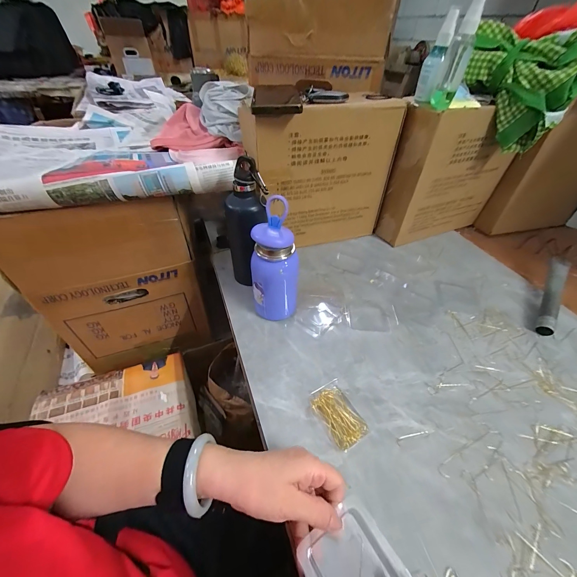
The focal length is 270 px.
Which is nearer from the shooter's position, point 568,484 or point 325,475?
point 325,475

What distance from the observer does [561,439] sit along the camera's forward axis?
34.0 cm

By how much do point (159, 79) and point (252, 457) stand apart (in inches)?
67.77

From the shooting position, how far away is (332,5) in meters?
0.545

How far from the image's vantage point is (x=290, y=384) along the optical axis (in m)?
0.384

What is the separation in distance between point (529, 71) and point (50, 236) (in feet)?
2.830

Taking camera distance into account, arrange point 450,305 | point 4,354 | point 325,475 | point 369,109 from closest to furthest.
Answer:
point 325,475 < point 369,109 < point 450,305 < point 4,354

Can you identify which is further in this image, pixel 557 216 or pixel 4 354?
pixel 4 354

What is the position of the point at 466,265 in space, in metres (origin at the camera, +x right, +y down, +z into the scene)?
(0.396, -0.051, 0.593)

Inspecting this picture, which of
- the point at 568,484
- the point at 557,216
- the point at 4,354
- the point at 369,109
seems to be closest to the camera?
the point at 568,484

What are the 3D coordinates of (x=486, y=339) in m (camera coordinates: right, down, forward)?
(0.334, 0.087, 0.449)

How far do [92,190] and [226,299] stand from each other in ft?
0.894

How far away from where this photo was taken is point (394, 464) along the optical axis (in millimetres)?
317

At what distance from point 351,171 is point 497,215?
421 mm

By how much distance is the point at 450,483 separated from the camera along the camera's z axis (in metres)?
0.303

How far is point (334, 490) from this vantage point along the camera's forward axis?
0.259 m

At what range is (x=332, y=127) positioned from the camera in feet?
1.522

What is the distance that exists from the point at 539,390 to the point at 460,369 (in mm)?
107

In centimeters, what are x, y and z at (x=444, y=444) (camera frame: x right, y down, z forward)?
(19.4, 19.4, 33.2)

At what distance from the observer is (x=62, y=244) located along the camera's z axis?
0.485 metres

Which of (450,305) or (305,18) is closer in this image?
(450,305)

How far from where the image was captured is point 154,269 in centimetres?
58.0

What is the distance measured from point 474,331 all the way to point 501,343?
0.041 m
